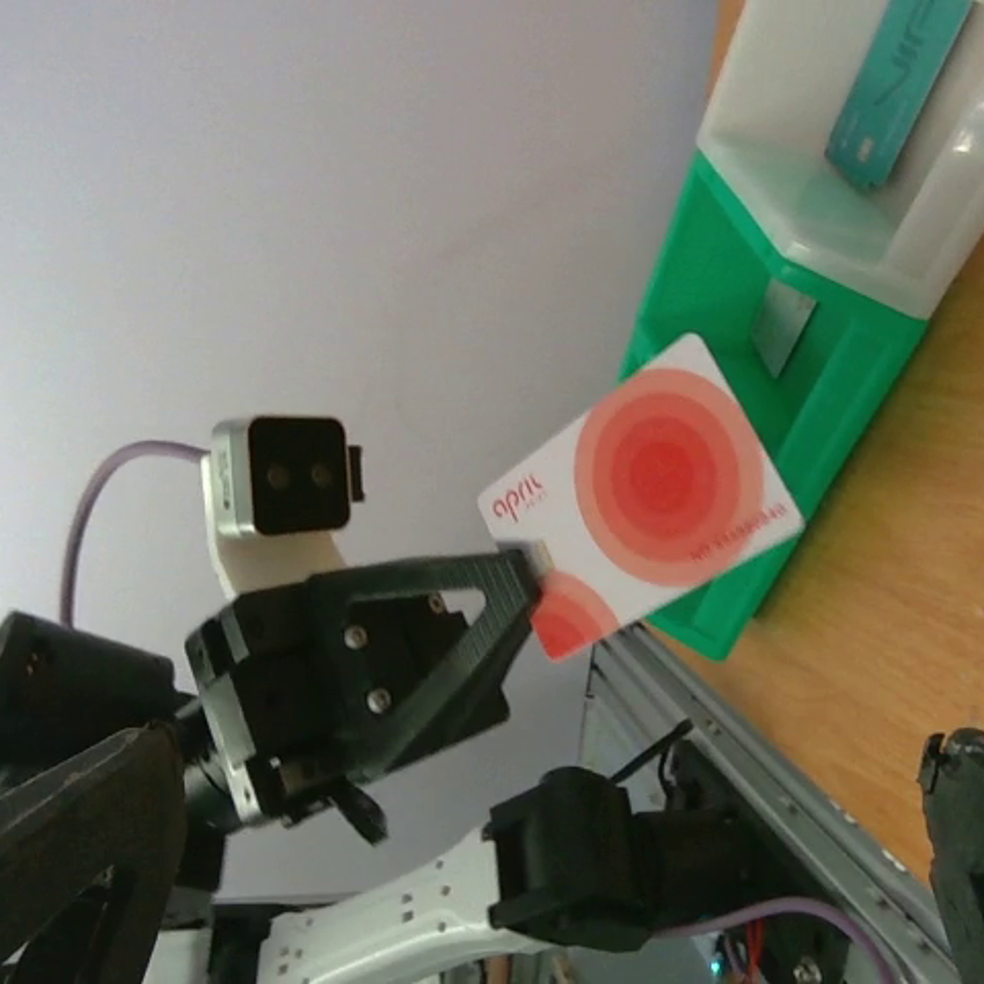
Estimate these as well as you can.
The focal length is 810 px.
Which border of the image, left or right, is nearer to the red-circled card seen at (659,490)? right
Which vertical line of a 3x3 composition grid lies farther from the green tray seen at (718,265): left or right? left
